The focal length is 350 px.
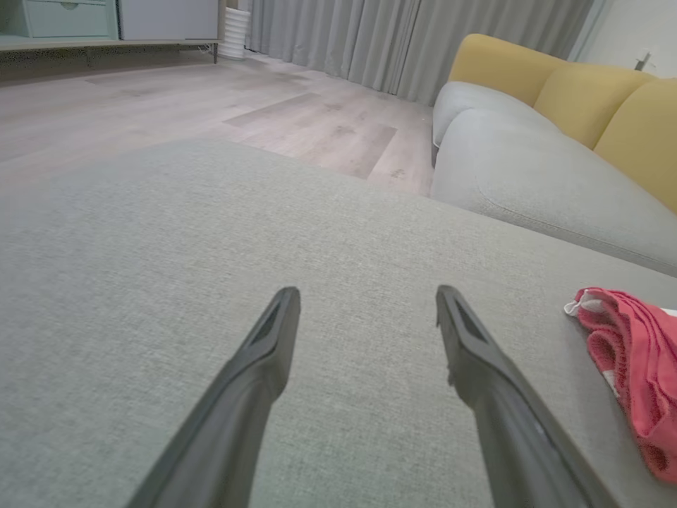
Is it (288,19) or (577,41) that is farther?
(288,19)

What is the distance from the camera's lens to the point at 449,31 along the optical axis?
306.2 cm

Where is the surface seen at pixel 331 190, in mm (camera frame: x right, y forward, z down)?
(-7, 374, -67)

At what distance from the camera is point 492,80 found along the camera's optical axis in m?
2.448

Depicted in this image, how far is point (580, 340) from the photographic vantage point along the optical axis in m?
0.230

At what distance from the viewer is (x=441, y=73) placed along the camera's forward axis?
3225 millimetres

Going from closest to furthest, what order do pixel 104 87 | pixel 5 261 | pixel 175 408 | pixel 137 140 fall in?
pixel 175 408 < pixel 5 261 < pixel 137 140 < pixel 104 87

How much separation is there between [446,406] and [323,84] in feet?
10.381

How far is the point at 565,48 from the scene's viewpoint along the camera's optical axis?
288.0cm

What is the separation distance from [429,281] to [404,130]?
7.251ft

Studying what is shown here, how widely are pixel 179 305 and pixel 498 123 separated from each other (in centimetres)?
119.0

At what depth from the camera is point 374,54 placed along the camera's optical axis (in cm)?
330.7

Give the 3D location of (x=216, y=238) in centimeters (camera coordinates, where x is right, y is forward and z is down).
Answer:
(-8.8, 26.0, -1.1)

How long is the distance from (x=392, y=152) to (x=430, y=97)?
6.266 ft

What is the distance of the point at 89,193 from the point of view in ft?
0.963

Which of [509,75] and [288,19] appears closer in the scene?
[509,75]

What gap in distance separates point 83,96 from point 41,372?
1819mm

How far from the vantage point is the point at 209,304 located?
0.678 ft

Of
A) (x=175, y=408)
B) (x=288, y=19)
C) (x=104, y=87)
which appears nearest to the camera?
(x=175, y=408)

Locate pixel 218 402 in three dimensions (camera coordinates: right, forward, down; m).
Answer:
(-0.023, 0.067, 0.029)

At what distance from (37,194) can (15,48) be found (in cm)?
169.4

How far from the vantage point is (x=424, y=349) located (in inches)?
7.98

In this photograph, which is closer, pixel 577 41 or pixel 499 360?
pixel 499 360
